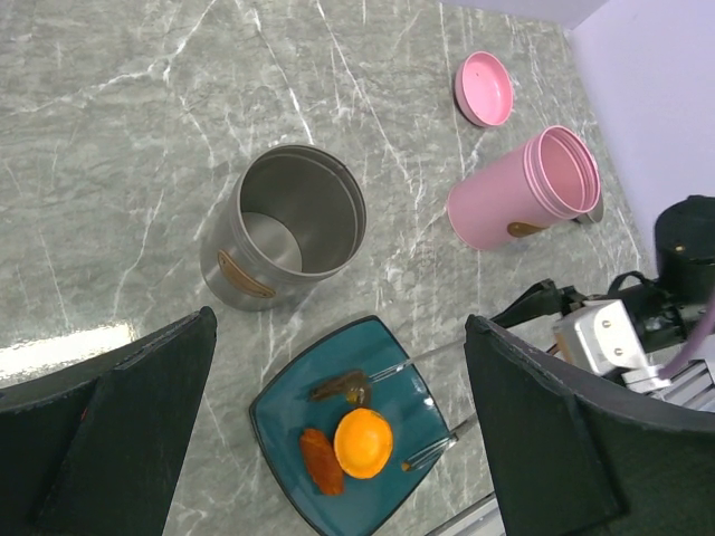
The range from the camera to the open grey metal can near x=285, y=223 is 46.2 cm.
The distance between the lens and pixel x=596, y=345 is 29.3 cm.
Comparing the open pink can near x=523, y=188 with pixel x=279, y=389, the object at greater depth is the open pink can near x=523, y=188.
The depth of pixel x=393, y=485 is 45.2 cm.
From where the picture was taken, pixel x=368, y=87 is about 59.0 cm away.
